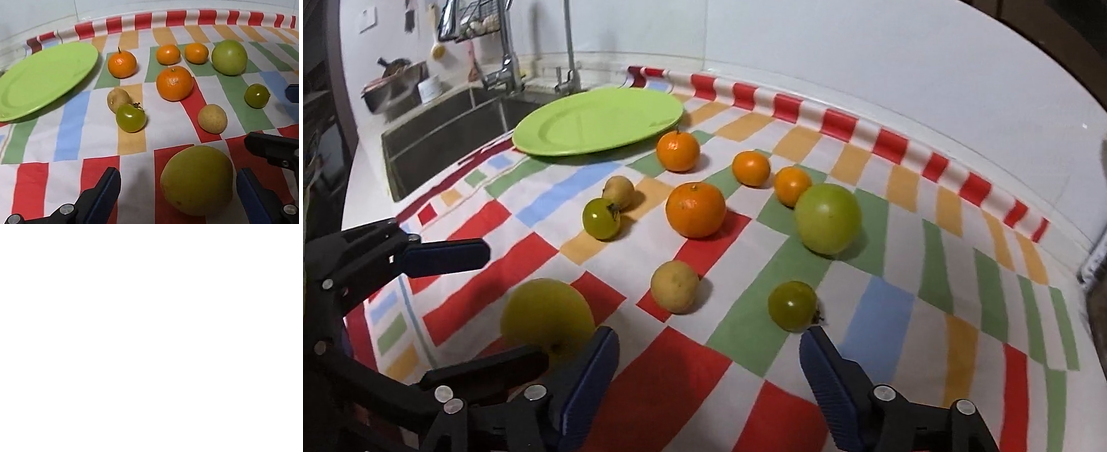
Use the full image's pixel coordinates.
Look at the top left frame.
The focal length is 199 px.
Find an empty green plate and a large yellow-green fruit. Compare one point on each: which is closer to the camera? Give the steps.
Empty green plate: at (41, 81), depth ≈ 26.7 cm
Large yellow-green fruit: at (197, 180), depth ≈ 11.1 cm
Compare the depths: 11.1 < 26.7
Answer: large yellow-green fruit
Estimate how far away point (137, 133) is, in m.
0.194
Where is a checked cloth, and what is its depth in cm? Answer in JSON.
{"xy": [67, 125], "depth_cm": 20.1}
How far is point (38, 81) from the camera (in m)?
0.268
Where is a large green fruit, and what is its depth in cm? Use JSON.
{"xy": [229, 57], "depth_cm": 24.4}
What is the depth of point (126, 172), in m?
0.161
